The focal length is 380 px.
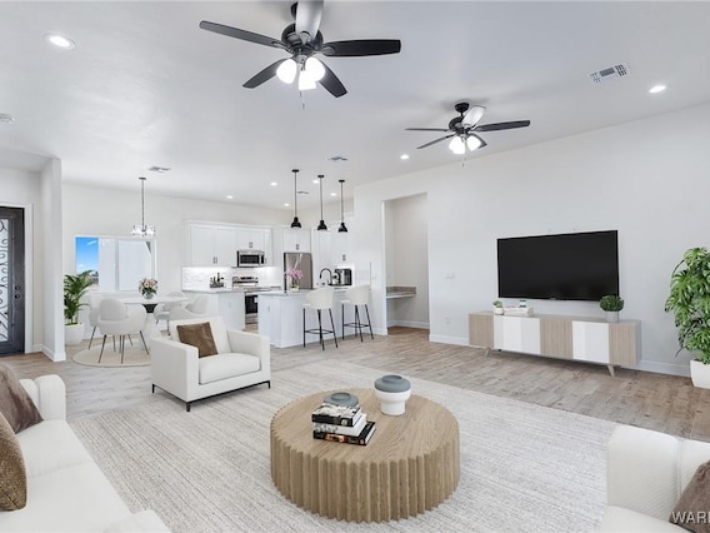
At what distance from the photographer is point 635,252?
474 centimetres

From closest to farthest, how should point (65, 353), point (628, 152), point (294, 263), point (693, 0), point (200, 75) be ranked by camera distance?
point (693, 0)
point (200, 75)
point (628, 152)
point (65, 353)
point (294, 263)

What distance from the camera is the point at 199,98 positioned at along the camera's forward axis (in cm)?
372

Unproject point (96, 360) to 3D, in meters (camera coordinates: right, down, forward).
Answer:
(-3.79, 1.38, 5.44)

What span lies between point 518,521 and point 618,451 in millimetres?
788

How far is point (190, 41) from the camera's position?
2.82 meters

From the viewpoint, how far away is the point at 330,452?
6.44 feet

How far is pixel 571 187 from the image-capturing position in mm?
5193

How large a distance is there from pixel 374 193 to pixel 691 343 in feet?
17.1

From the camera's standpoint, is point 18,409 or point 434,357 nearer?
point 18,409

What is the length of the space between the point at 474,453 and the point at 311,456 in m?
1.30

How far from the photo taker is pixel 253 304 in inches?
370

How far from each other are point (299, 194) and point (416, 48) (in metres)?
5.99

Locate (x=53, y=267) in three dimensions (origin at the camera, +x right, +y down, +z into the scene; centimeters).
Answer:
(-453, 1, 553)

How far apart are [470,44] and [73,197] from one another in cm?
762

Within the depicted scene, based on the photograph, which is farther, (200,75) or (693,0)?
(200,75)

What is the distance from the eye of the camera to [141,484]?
2256mm

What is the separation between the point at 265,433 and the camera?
296 cm

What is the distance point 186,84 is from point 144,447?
3087 millimetres

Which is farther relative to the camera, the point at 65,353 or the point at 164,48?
the point at 65,353

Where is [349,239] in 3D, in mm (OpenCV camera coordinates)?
(-151, -652, 9133)

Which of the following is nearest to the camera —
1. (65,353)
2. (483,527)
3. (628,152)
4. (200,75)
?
(483,527)

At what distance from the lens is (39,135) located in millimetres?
4543
